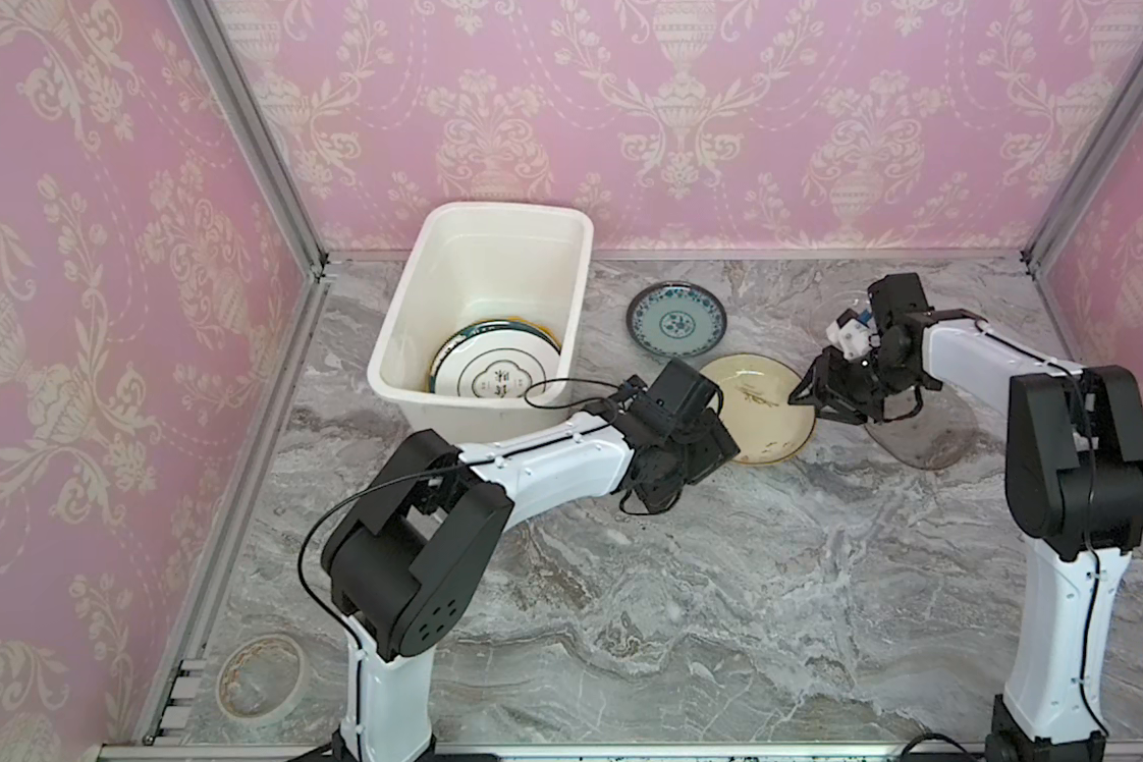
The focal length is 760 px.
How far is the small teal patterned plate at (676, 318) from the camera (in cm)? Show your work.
Actual size ≈ 15.1 cm
Edge pixels: (627, 318), (726, 318)
Size in the image = 726 - 627 = 99 px
Depth = focal length · actual size / size in the image = 760 · 15.1 / 99 = 115.9 cm
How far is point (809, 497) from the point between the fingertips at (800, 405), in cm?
12.4
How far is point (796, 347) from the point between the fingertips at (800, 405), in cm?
12.6
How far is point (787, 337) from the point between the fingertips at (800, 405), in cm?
14.1
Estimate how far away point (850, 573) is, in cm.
90.3
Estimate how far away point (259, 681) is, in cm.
83.1
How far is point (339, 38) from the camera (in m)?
0.983
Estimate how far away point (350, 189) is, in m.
1.175
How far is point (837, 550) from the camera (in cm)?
91.9
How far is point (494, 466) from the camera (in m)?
0.547
